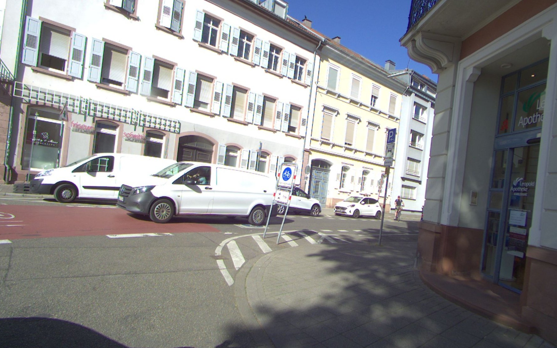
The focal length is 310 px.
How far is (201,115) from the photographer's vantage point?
18.6m

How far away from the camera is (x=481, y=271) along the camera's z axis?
17.3 feet

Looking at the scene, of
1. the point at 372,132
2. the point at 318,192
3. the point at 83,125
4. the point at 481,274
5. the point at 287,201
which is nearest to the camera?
the point at 481,274

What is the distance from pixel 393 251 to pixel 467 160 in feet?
11.9

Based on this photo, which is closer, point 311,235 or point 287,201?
point 287,201

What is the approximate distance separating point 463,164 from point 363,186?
24.0 metres

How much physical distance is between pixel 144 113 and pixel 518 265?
1667 centimetres

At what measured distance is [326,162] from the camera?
83.8 ft

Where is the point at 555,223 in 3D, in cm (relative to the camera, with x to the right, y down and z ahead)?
(303, 52, 333)

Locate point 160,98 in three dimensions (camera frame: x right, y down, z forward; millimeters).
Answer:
(-6498, -4010, 17369)

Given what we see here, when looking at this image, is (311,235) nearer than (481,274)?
No

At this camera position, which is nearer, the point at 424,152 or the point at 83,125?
the point at 83,125

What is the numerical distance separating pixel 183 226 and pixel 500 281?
24.4 feet

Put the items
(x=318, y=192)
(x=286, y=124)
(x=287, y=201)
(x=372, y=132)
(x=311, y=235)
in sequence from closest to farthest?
(x=287, y=201) < (x=311, y=235) < (x=286, y=124) < (x=318, y=192) < (x=372, y=132)

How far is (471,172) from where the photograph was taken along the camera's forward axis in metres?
5.36

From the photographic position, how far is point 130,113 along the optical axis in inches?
639

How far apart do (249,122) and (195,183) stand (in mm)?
11898

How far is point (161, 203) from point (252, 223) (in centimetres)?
379

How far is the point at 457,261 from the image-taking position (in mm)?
5277

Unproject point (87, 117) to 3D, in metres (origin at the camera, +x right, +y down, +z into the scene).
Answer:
(-9.18, -2.60, 15.12)

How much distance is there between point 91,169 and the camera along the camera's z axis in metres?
10.9

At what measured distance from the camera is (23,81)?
13690mm

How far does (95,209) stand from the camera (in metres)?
9.85
